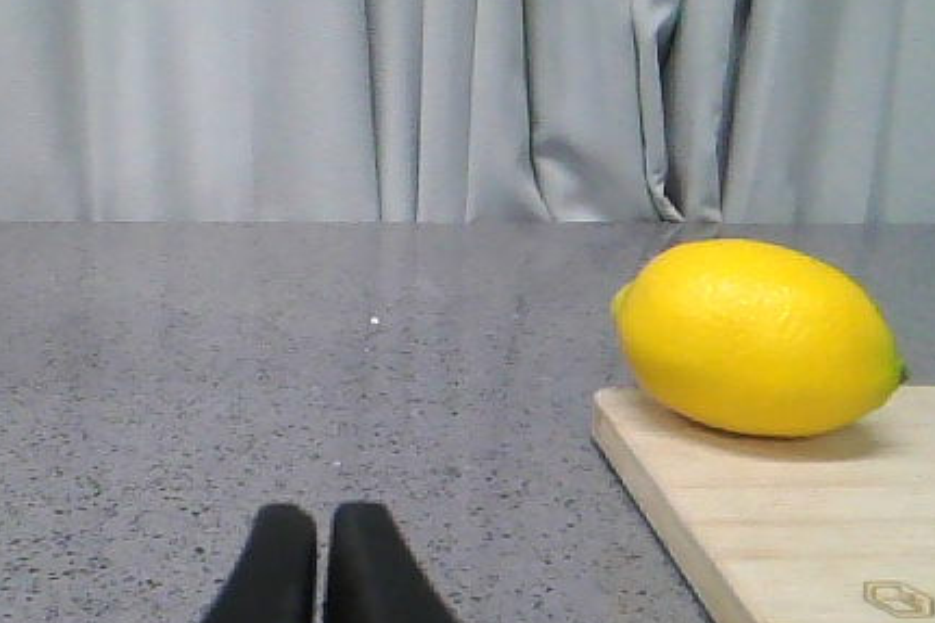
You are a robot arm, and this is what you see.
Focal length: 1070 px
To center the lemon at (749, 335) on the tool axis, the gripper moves 13.6 cm to the right and 6.3 cm down.
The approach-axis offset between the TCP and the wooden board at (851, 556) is 14.8 cm.
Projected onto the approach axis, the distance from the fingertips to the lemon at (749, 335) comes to 20.9 cm.
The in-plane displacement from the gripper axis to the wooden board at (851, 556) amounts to 14.5 cm to the right and 10.2 cm down.
